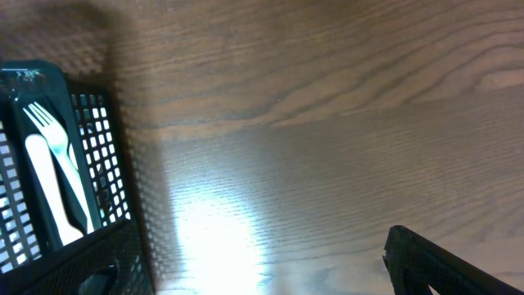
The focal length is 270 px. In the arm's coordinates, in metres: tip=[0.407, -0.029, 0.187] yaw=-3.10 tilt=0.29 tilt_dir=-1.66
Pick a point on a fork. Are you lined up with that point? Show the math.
Fork: pixel (53, 132)
Where the gripper would land: (253, 151)
Offset right in the picture ≈ -0.208 m
Offset up in the picture ≈ 0.023 m
Picture right, in the arm's axes = (cos(yaw), sin(yaw)) = (cos(-3.10), sin(-3.10)) = (-0.999, -0.042)
Picture up, in the arm's axes = (-sin(yaw), cos(yaw)) = (0.042, -0.999)
Move = offset right × picture right + offset up × picture up = -0.208 × (-0.999, -0.042) + 0.023 × (0.042, -0.999) = (0.209, -0.014) m
Target = tip + move = (0.407, -0.029) + (0.209, -0.014) = (0.616, -0.043) m
Length of the move = √(0.209² + (-0.014)²) = 0.209 m
Lined up (within 0.02 m)? 0.209 ≥ 0.02, so no
